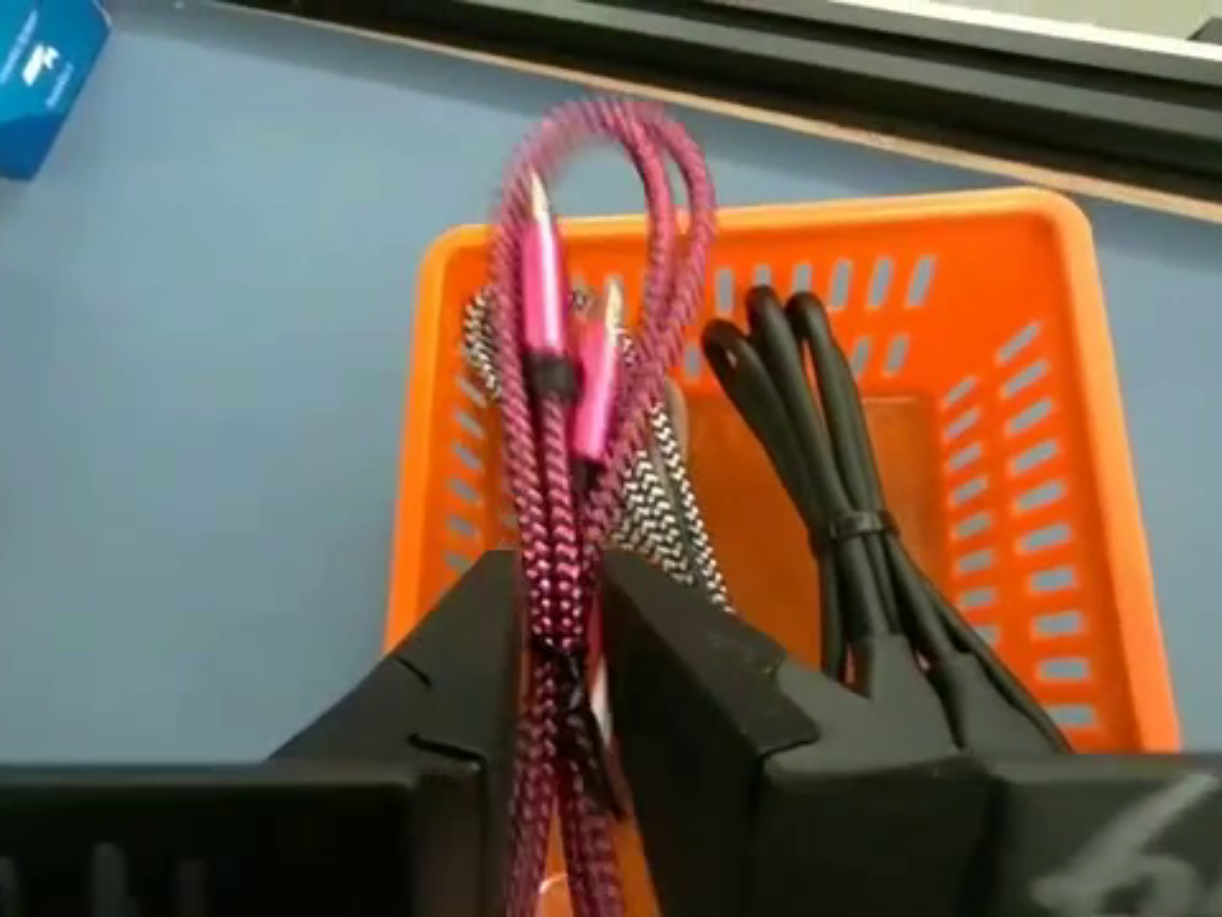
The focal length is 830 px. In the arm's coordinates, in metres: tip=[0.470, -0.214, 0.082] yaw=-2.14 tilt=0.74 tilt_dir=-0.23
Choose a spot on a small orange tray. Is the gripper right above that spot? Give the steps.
Small orange tray: pixel (1011, 332)
Spot straight below the gripper: (576, 596)
Error right in the image ≈ 0.072 m
Error up in the image ≈ 0.051 m
Image right, in the arm's axes = (cos(yaw), sin(yaw)) = (cos(-2.14), sin(-2.14)) = (-0.539, -0.842)
Image up, in the arm's axes = (-sin(yaw), cos(yaw)) = (0.842, -0.539)
Move = error right × image right + error up × image up = 0.072 × (-0.539, -0.842) + 0.051 × (0.842, -0.539) = (0.004, -0.088) m
New position = tip + move = (0.470, -0.214) + (0.004, -0.088) = (0.474, -0.302) m
Distance to move = √(0.004² + (-0.088)²) = 0.088 m
Lined up (within 0.02 m)? 0.088 ≥ 0.02, so no
